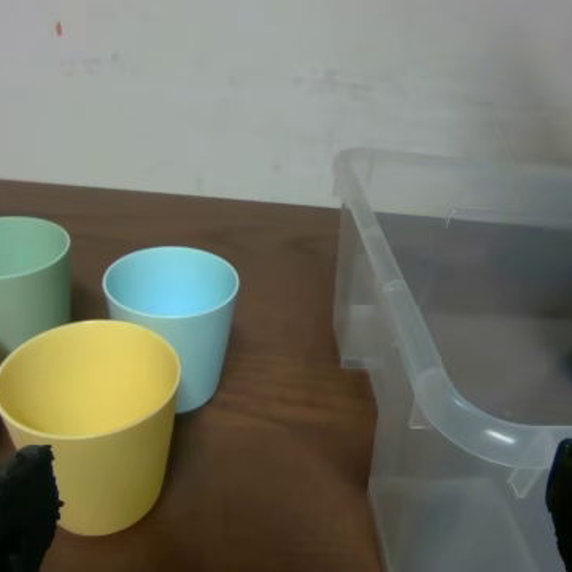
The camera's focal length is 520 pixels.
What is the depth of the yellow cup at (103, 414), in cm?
26.1
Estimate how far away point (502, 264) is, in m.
0.42
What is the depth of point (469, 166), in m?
0.38
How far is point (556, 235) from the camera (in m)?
0.41
